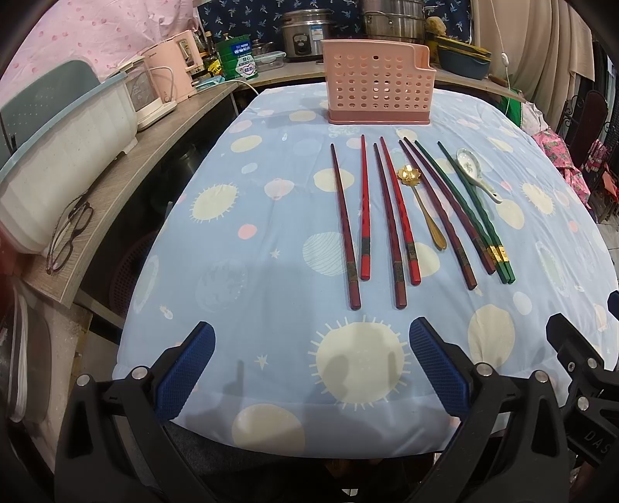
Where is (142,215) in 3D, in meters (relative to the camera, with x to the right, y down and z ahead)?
(-0.516, -0.109, 0.598)

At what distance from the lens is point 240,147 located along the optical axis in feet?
1.123

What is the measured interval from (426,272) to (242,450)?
0.200m

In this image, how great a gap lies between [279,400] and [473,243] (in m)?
0.215

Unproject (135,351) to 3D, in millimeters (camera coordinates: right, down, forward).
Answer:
(-166, 95, 166)

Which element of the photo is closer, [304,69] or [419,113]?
[419,113]

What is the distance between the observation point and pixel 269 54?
73.8 centimetres

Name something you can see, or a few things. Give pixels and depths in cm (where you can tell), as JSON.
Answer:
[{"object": "white bin", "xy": [58, 155]}, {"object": "blue patterned cloth", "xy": [271, 232], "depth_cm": 22.7}, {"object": "white ceramic spoon", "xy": [476, 174], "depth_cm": 24.2}, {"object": "pink perforated utensil holder", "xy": [377, 95], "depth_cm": 30.4}, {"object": "gold spoon", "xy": [424, 209], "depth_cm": 22.2}]

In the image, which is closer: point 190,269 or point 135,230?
point 190,269

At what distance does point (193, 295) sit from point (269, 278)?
2.89 inches

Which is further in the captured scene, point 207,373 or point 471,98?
point 471,98

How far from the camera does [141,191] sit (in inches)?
23.06

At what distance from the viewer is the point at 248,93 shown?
0.666 m

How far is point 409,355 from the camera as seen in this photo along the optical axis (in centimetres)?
14.4

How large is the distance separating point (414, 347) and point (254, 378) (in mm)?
110

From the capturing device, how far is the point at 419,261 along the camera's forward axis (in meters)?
0.188

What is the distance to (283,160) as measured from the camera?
0.299 meters

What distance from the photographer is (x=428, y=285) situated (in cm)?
17.4
